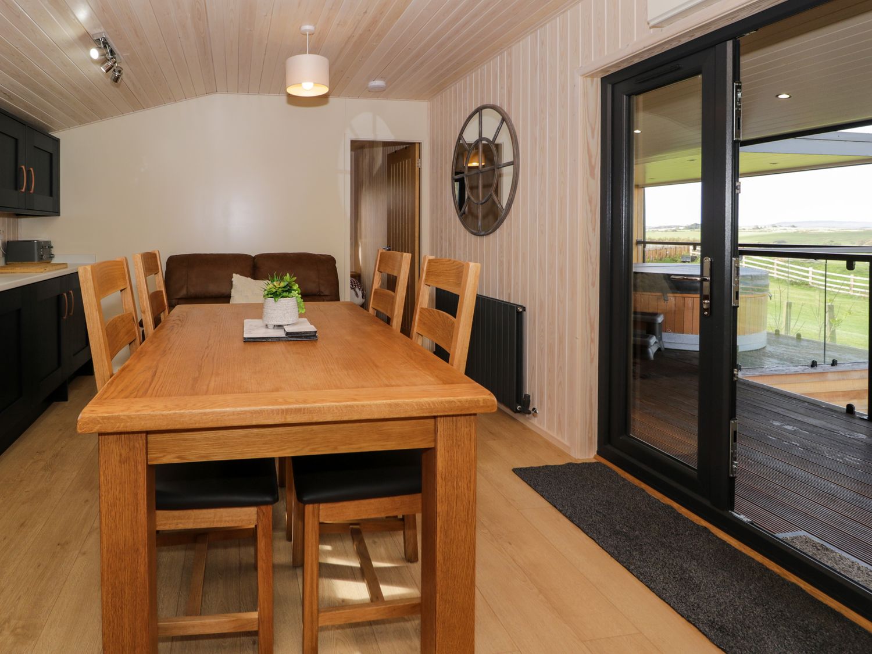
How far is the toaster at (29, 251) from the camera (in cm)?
479.3
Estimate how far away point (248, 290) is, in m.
5.02
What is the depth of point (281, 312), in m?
2.16
